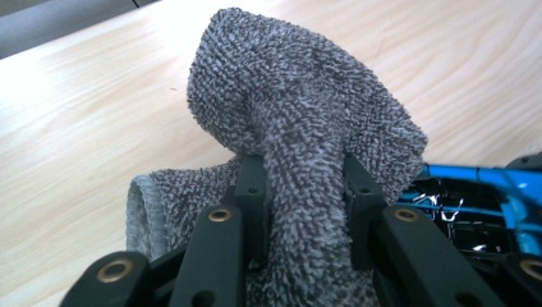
deeper of the cloth at pixel (301,128) and point (532,136) = point (532,136)
deeper of point (128,157) and the car at pixel (467,192) = point (128,157)
deeper of point (145,181) and point (35,123) = point (35,123)
